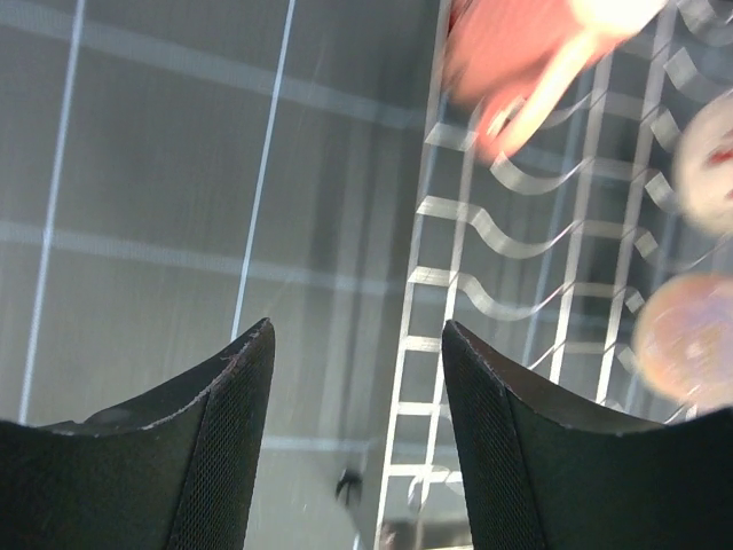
Prompt: From the camera, how far is pixel (594, 363)? Reply in plain English.
Response: The image puts pixel (594, 363) at a depth of 34.9 centimetres.

Prompt: Using depth, how far is pixel (594, 363) from pixel (552, 327)? Reply in plain English.
Response: A string stretched from pixel (594, 363) to pixel (552, 327) would measure 5.3 centimetres.

Prompt: Which is the closer of the two, pixel (441, 99) or pixel (123, 183)? Reply in plain English.
Response: Measured from the camera, the closer of pixel (441, 99) and pixel (123, 183) is pixel (123, 183).

Prompt: checking depth order, pixel (552, 327) or pixel (234, 260) nearer the camera? Reply in plain English.
Response: When pixel (552, 327) and pixel (234, 260) are compared by distance to the camera, the closer is pixel (234, 260).

Prompt: Quick check: how far is pixel (441, 99) from pixel (440, 114)? Reply in plain English.
Response: Going straight from pixel (441, 99) to pixel (440, 114) covers 0.9 centimetres.

Prompt: What's the depth to pixel (440, 114)? Reply in plain English.
Response: Measured from the camera, pixel (440, 114) is 28.8 centimetres away.

Prompt: Work out how far pixel (328, 457) is from the camera's viewpoint. Reply in plain English.
Response: Pixel (328, 457) sits 29.7 centimetres from the camera.

